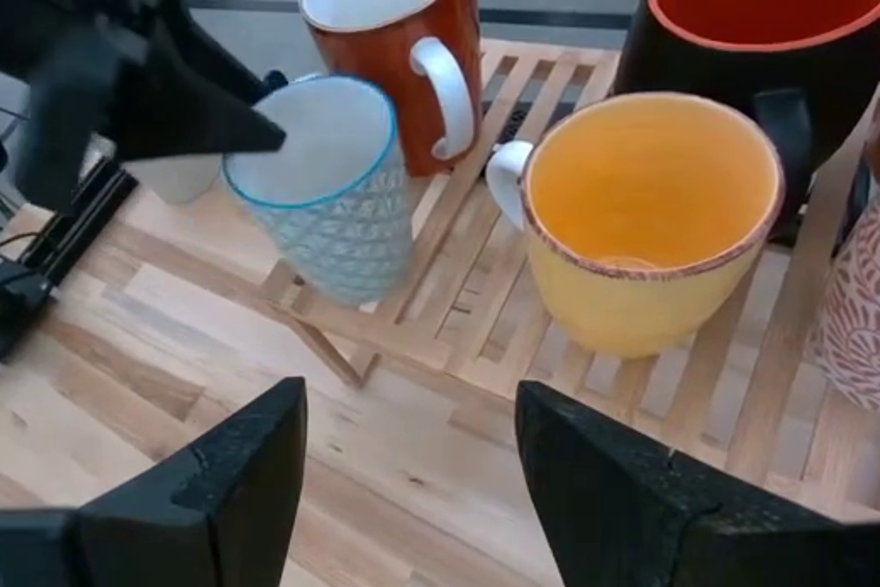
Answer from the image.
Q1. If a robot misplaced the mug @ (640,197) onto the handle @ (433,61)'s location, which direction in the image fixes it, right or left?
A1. right

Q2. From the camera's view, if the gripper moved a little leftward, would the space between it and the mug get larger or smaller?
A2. larger

